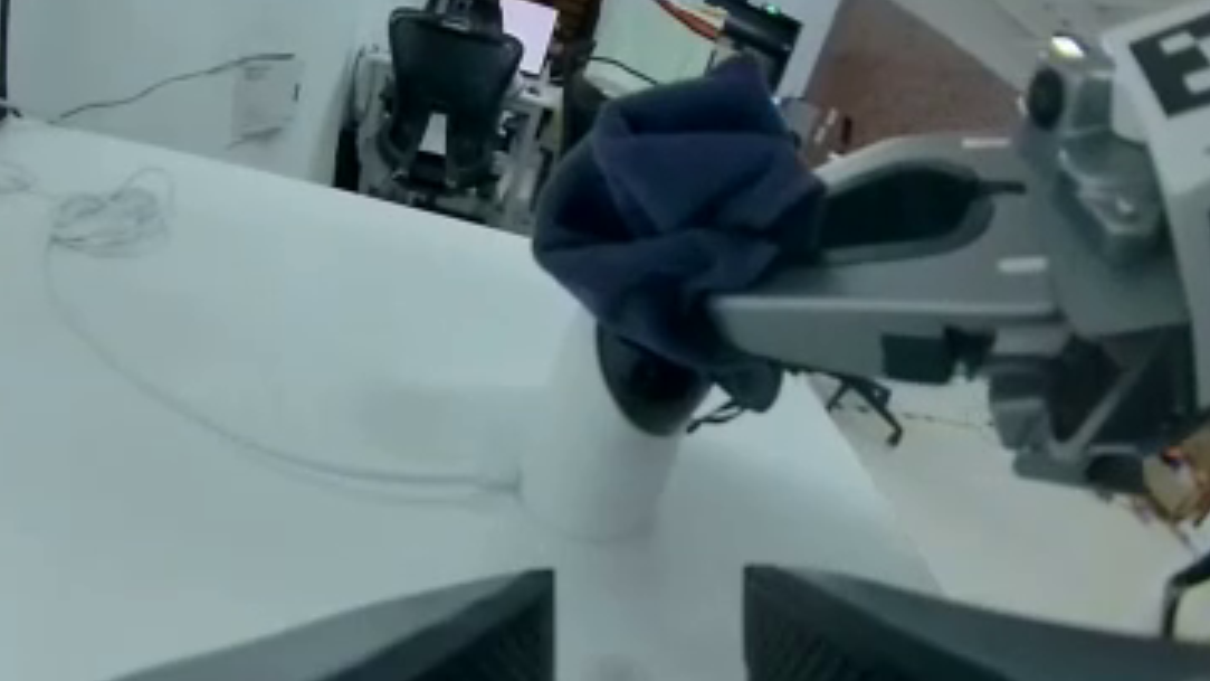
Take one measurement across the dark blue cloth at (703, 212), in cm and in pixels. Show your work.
Physical size ≈ 8.1 cm
Edges: (630, 341), (769, 96)
Size in the image = √((769 − 630)² + (341 − 96)²) = 282 px
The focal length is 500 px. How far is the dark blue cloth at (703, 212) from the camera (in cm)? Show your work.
Depth = focal length × physical size ÷ size in the image = 500 × 8.1 ÷ 282 = 14.4 cm
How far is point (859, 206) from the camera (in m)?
0.16
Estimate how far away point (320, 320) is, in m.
0.29
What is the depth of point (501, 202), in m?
2.44
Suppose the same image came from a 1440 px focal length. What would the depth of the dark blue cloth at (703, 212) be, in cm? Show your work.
Depth = focal length × physical size ÷ size in the image = 1440 × 8.1 ÷ 282 = 41.4 cm
